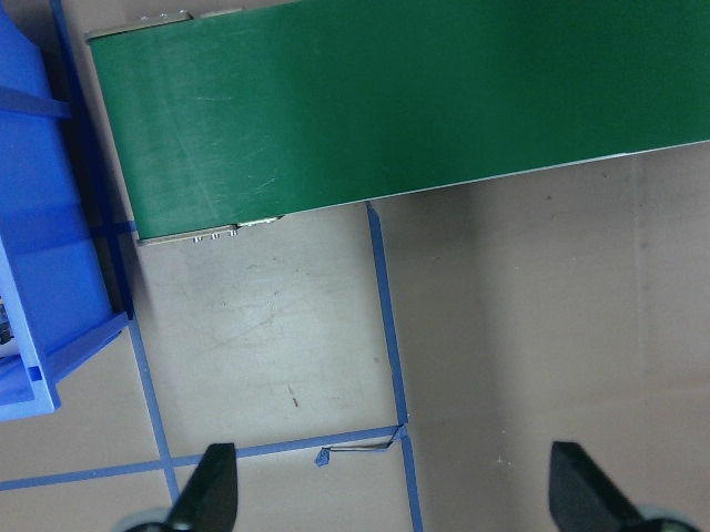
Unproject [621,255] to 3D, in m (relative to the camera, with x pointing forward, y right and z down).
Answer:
(0.481, 0.247, -0.012)

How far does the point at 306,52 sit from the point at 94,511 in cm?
49.1

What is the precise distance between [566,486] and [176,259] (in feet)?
1.356

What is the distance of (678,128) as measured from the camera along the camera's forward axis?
39.2 centimetres

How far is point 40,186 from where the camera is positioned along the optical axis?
401 mm

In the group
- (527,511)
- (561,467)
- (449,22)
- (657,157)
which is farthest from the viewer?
(527,511)

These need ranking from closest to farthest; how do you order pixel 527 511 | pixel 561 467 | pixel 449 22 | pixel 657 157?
pixel 561 467, pixel 449 22, pixel 657 157, pixel 527 511

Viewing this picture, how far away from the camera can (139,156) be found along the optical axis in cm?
39.1

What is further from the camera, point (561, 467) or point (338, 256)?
point (338, 256)

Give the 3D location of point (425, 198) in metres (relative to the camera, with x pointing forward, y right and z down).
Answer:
(0.469, 0.062, -0.063)

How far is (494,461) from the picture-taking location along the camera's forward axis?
518mm

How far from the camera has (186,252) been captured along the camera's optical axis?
476mm

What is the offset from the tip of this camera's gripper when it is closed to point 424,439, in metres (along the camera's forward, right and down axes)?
(0.352, 0.054, 0.113)

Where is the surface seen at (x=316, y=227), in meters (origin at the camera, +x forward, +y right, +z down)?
(0.473, -0.038, -0.037)

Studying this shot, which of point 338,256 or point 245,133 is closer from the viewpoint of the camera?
point 245,133

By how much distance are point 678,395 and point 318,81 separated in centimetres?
45.3

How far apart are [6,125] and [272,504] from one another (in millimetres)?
413

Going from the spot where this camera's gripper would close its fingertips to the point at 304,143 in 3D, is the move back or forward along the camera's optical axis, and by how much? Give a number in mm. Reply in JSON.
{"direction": "forward", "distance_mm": 231}

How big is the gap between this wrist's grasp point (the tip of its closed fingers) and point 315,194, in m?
0.267

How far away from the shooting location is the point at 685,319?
19.40 inches

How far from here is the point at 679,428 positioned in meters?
0.513

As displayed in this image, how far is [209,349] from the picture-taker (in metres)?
0.493

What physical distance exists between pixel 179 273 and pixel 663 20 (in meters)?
0.447

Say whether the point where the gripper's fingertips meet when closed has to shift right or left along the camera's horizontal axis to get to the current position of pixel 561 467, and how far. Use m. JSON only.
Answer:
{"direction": "right", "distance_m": 0.042}

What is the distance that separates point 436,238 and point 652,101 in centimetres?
20.0

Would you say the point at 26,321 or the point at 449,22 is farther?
the point at 449,22

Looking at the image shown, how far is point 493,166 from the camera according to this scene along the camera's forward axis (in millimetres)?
396
